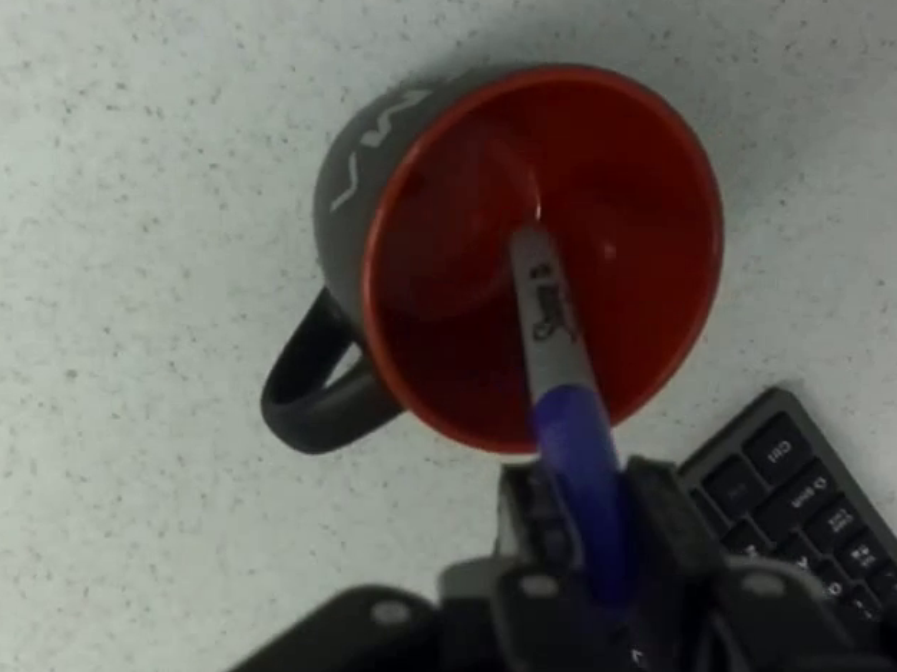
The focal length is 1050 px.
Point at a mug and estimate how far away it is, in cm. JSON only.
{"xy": [497, 148], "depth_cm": 29.2}
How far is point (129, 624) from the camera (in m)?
0.337
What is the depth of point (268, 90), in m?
0.291
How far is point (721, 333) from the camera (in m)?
0.363
